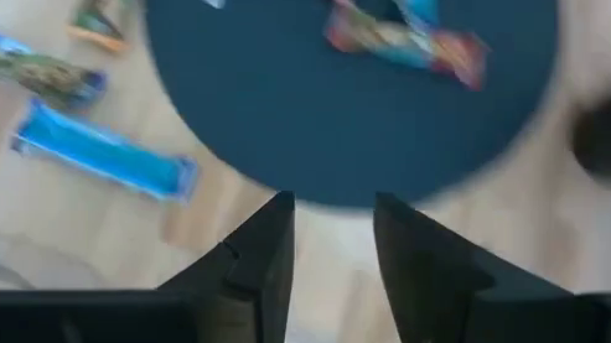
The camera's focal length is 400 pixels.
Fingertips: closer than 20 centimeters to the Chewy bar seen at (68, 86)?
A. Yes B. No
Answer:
B
